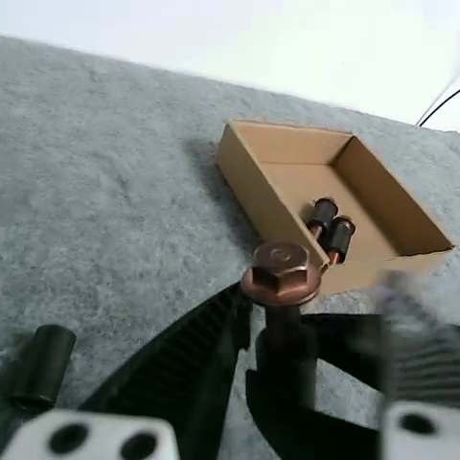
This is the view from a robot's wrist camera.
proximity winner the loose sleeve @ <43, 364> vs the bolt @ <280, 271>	the bolt
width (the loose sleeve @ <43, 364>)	1.8 centimeters
